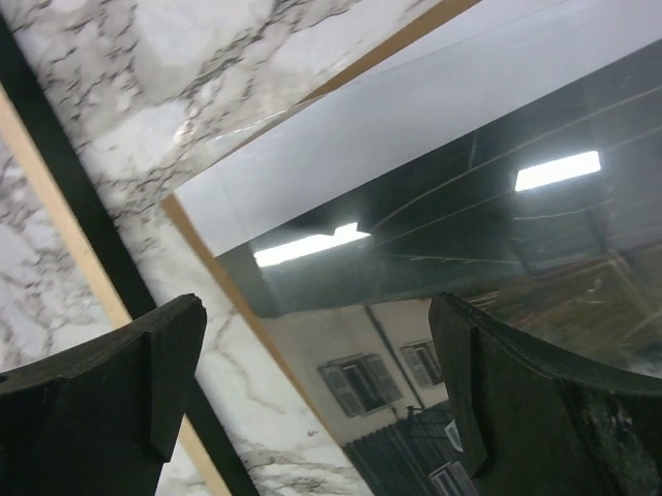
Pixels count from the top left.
The spot at pixel (172, 22) or the spot at pixel (303, 398), farther from camera?
[A] the spot at pixel (303, 398) [B] the spot at pixel (172, 22)
[A]
How far does the camera sit from the spot at pixel (530, 156)?
[A] 7 centimetres [B] 15 centimetres
[B]
How far would I have to move to get from the spot at pixel (172, 22) to the spot at pixel (551, 162) in a straight line?
[A] 44 centimetres [B] 16 centimetres [C] 26 centimetres [D] 9 centimetres
[B]
So how far away from us is the spot at pixel (617, 372) in this picture?
[A] 8 centimetres [B] 14 centimetres
[A]
